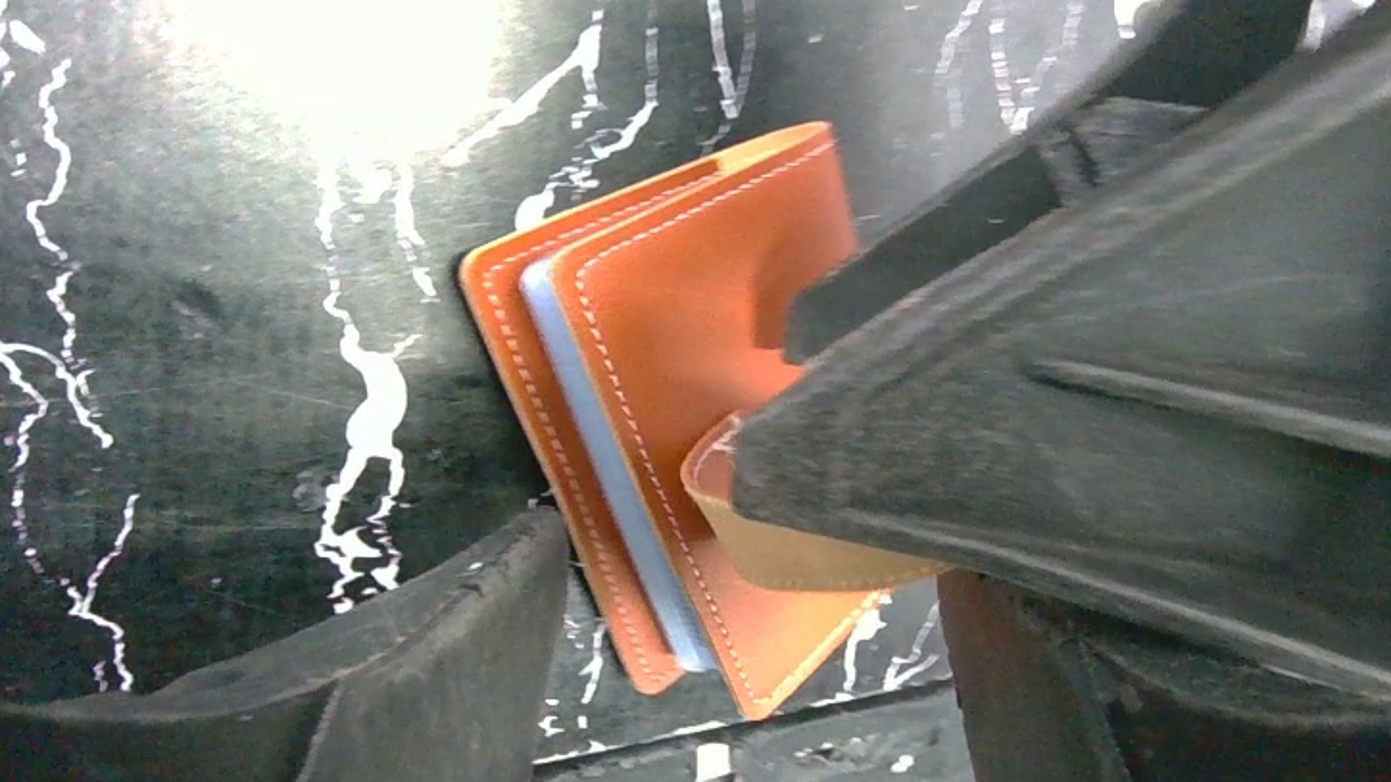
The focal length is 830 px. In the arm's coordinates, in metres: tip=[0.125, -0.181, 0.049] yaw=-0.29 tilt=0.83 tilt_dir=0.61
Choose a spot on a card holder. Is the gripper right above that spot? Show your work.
Card holder: at (677, 264)
Where the gripper would land: (748, 529)
Gap right in the picture ~ -0.005 m
Gap up in the picture ~ 0.046 m
Picture right, in the arm's axes = (cos(yaw), sin(yaw)) = (cos(-0.29), sin(-0.29)) = (0.958, -0.286)
Picture up, in the arm's axes = (-sin(yaw), cos(yaw)) = (0.286, 0.958)
Move = gap right * picture right + gap up * picture up = -0.005 * (0.958, -0.286) + 0.046 * (0.286, 0.958) = (0.008, 0.045) m
New position = tip + move = (0.125, -0.181) + (0.008, 0.045) = (0.133, -0.136) m
Length of the move = sqrt(0.008**2 + 0.045**2) = 0.046 m
Lined up (within 0.02 m)? 0.046 >= 0.02, so no
